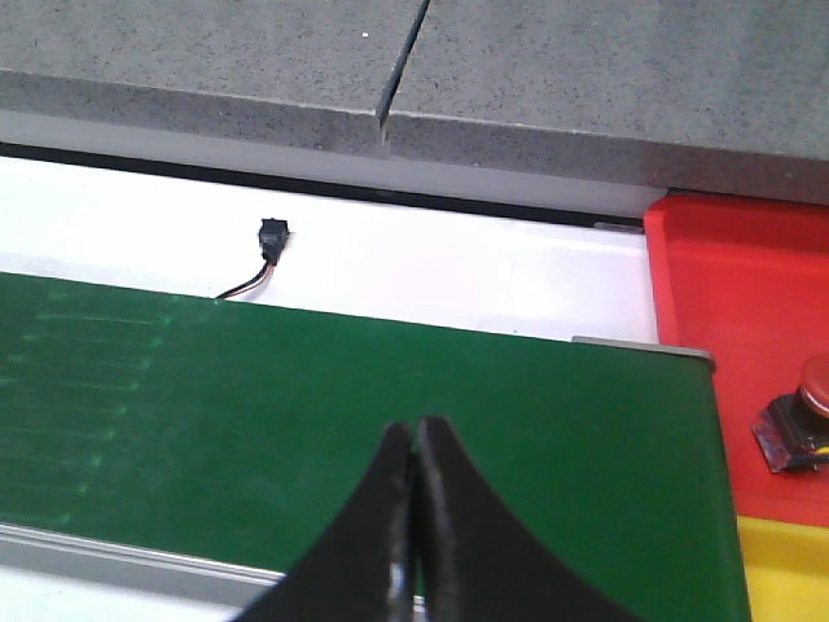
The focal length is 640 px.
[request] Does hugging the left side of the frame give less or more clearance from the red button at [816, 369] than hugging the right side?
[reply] more
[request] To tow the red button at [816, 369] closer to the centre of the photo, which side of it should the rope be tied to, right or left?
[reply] left
